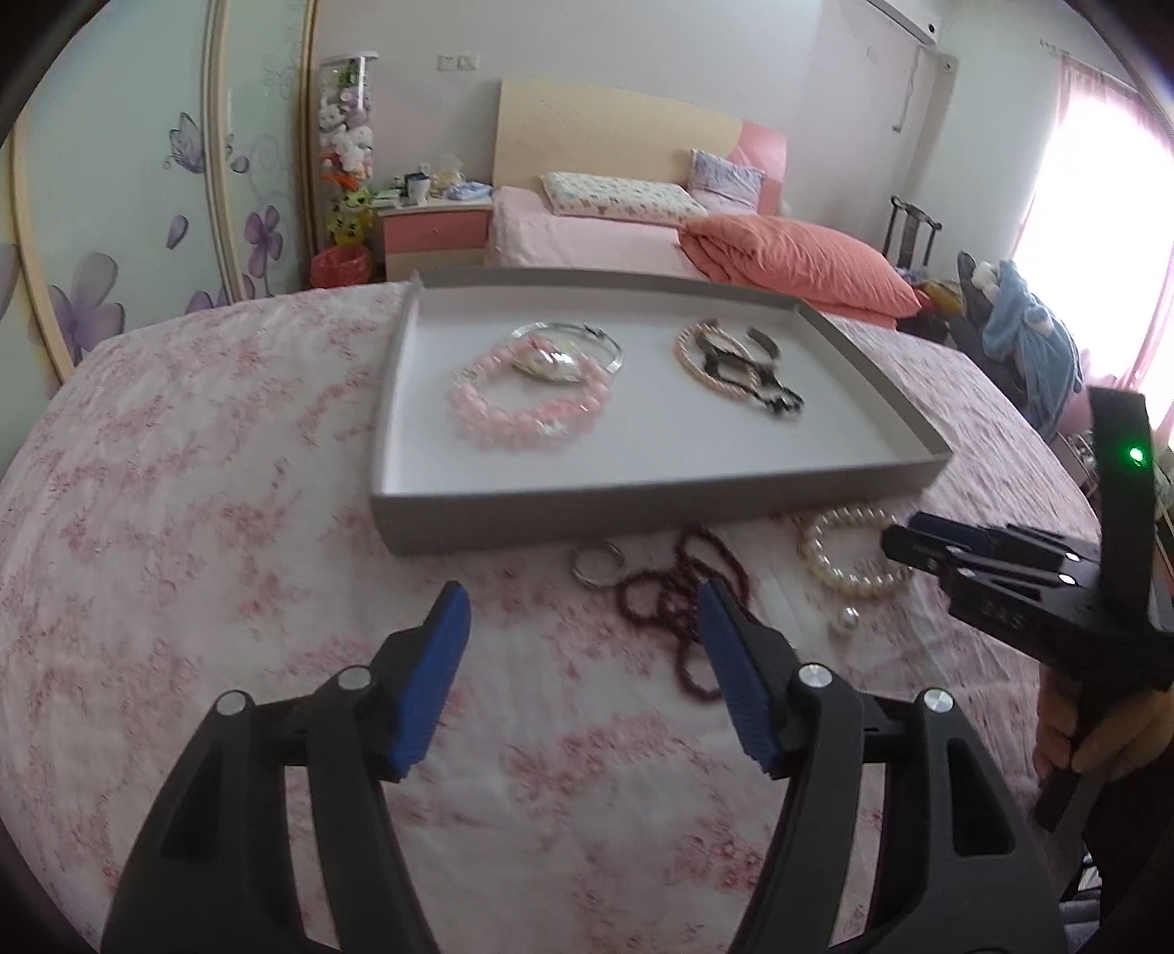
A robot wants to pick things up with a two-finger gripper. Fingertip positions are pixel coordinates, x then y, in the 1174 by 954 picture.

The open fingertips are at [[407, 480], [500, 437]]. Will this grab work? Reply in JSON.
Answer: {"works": false, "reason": "finger_hits_object"}

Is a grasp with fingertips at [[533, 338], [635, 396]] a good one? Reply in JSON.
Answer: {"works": false, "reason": "slips"}

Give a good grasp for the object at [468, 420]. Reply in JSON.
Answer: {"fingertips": [[453, 383], [615, 409]]}

